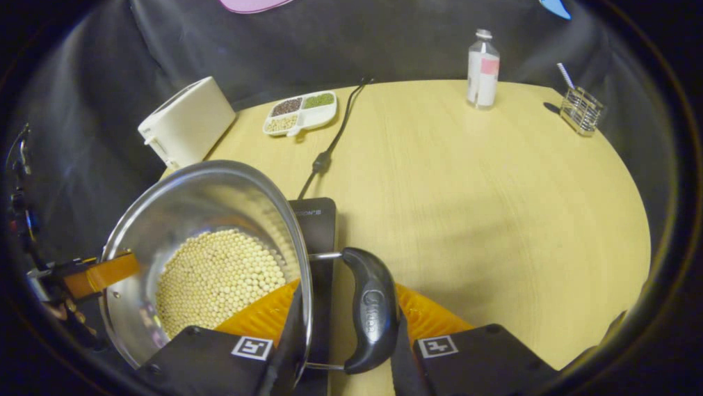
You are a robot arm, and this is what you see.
For this image, determine the depth of pixel column 454, row 116.
1) 14.4 inches 2) 8.1 inches 3) 4.6 inches
1) 14.4 inches

How far back from the lens is pixel column 332, row 69?
1) 18.9 inches 2) 29.2 inches
1) 18.9 inches

What's the camera's distance to pixel column 340, row 155?
1) 13.6 inches 2) 26.3 inches
1) 13.6 inches

